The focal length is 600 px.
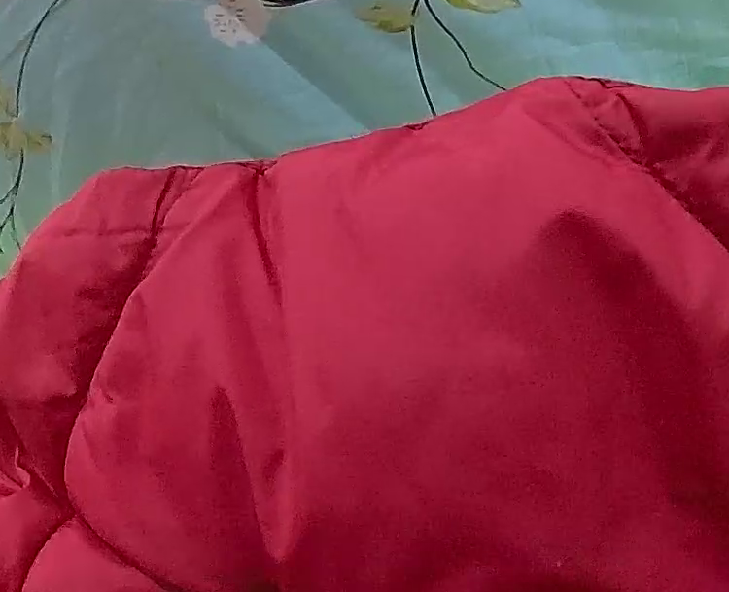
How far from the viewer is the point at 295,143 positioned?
0.300 metres

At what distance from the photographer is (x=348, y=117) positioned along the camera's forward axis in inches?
11.20

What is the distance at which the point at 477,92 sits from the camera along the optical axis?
25.9 centimetres

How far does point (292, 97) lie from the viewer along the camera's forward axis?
11.17 inches

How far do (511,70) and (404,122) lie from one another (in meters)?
0.056

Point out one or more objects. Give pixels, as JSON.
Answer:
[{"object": "jacket", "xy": [529, 393]}]

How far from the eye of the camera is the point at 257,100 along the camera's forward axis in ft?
0.942

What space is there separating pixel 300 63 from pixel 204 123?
62 mm

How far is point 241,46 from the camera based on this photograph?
0.269 m

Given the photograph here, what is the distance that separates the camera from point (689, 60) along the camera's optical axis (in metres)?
0.220

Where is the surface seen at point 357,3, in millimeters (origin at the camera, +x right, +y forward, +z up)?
(-12, 245, 130)

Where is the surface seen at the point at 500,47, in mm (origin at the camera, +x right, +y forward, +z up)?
(50, 242, 111)

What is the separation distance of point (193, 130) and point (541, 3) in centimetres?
17.9

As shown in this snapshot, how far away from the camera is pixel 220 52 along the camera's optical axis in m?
0.273
